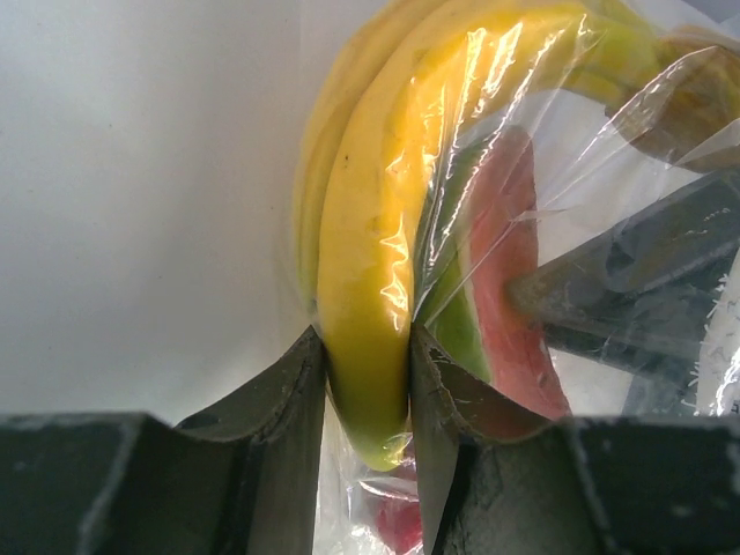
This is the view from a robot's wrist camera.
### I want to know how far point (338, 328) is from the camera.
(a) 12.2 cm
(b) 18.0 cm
(a) 12.2 cm

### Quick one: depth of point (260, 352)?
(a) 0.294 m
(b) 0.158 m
(b) 0.158 m

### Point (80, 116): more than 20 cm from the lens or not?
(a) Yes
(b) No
(b) No

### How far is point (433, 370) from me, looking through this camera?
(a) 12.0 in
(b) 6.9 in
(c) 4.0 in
(c) 4.0 in

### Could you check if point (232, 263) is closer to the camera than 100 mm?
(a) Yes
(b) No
(b) No

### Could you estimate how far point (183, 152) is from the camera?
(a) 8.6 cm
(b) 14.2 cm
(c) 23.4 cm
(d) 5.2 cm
(b) 14.2 cm

